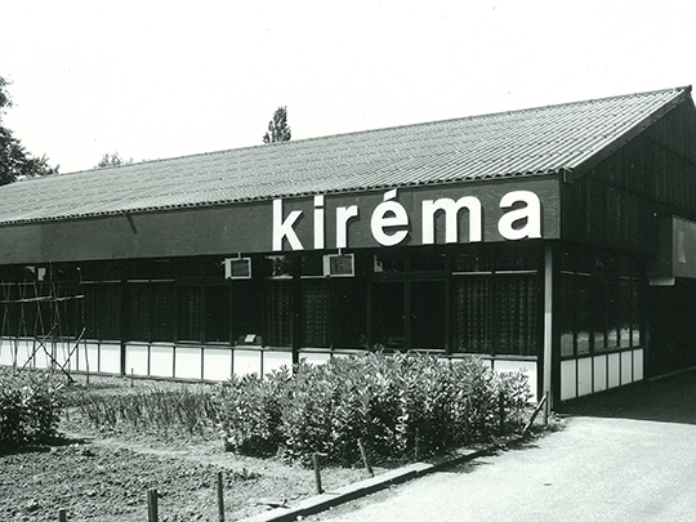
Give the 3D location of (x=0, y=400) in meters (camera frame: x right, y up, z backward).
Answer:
(-4.66, -1.87, -11.88)

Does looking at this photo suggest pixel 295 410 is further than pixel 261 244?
No

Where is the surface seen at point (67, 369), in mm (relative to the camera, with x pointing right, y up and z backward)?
(-6645, -2569, -21087)

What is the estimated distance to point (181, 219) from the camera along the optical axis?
2033cm

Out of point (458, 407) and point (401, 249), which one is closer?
point (458, 407)

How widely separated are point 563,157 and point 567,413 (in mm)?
4567

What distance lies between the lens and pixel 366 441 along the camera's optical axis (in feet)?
36.7

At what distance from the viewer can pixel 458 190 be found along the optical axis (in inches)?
642

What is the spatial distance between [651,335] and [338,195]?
1015cm

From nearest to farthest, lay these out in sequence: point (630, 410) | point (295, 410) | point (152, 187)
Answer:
point (295, 410), point (630, 410), point (152, 187)

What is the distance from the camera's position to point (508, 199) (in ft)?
51.8

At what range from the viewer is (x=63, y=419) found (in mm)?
14846

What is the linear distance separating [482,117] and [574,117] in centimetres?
371

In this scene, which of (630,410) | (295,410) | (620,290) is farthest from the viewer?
(620,290)

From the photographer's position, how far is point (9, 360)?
24.6m

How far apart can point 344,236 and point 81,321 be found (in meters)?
9.00

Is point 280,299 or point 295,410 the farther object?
point 280,299

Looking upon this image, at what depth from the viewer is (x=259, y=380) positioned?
1245 centimetres

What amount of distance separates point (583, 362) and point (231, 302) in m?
7.63

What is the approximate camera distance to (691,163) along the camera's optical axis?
24.4 m

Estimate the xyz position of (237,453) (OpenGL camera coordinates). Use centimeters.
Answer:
(-144, -252, -1177)

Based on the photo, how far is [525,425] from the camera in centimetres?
1365

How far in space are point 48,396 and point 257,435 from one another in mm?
3219
